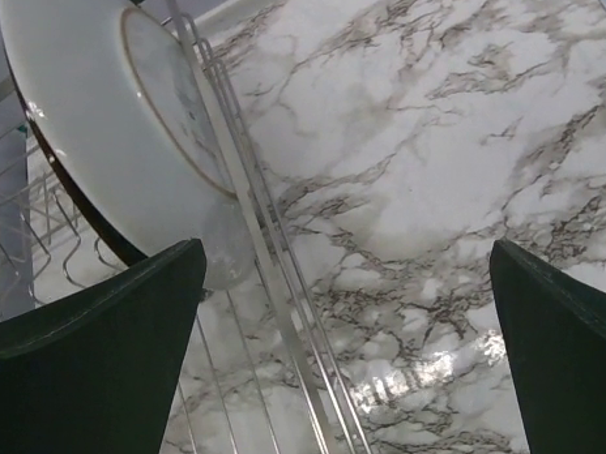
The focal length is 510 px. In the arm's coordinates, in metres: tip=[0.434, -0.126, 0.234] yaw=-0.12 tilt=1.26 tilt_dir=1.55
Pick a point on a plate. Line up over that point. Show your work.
Plate: at (116, 112)
Spot straight below the gripper: (458, 329)
Gap right in the image ≈ -0.119 m
Gap up in the image ≈ 0.080 m
Image right, in the arm's axes = (cos(yaw), sin(yaw)) = (cos(-0.12), sin(-0.12)) = (0.993, -0.120)
Image up, in the arm's axes = (-sin(yaw), cos(yaw)) = (0.120, 0.993)
Move = gap right × image right + gap up × image up = -0.119 × (0.993, -0.120) + 0.080 × (0.120, 0.993) = (-0.109, 0.094) m
New position = tip + move = (0.434, -0.126) + (-0.109, 0.094) = (0.325, -0.032) m
Distance to move = √((-0.109)² + 0.094²) = 0.144 m
Lined up already (within 0.02 m)? 0.144 ≥ 0.02, so no
